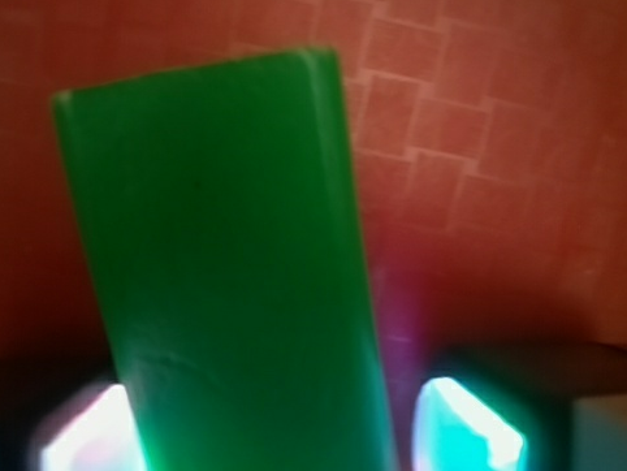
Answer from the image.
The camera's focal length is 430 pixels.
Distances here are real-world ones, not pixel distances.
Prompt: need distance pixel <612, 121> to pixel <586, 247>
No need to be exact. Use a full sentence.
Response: The straight-line distance between pixel <612, 121> and pixel <586, 247> is 2cm.

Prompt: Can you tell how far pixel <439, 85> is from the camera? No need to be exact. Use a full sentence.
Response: The camera is separated from pixel <439, 85> by 7cm.

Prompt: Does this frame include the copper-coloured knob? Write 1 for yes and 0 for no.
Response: 0

